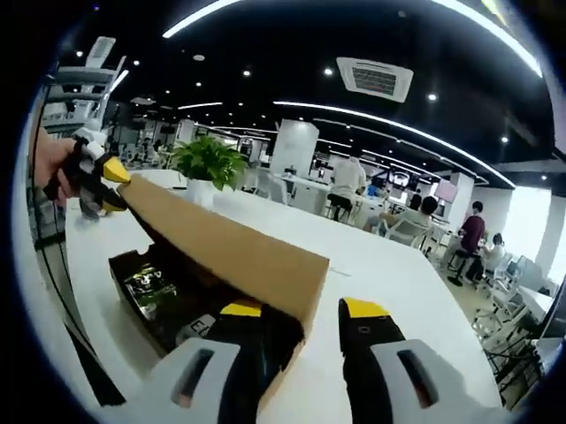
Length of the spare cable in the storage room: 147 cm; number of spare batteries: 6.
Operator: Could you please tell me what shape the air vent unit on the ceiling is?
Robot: The air vent unit on the ceiling is roughly square.
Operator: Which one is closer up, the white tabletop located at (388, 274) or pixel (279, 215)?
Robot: The white tabletop located at (388, 274)
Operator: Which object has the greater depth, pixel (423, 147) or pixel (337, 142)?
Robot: Pixel (337, 142)
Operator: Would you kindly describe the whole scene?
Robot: A gripper with yellow-tipped fingers is in front of a cardboard box with a raised lid on a white table, and another yellow-tipped gripper is at the left. Behind it is a large open office with a dark ceiling, bright strip lights and several people.
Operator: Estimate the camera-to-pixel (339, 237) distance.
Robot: 0.864 meters
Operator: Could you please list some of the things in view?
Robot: Box, plant, table, grippers, people, chairs, ceiling lights
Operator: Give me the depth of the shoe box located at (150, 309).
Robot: 0.163 meters
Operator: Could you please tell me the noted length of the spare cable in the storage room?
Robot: 147 cm
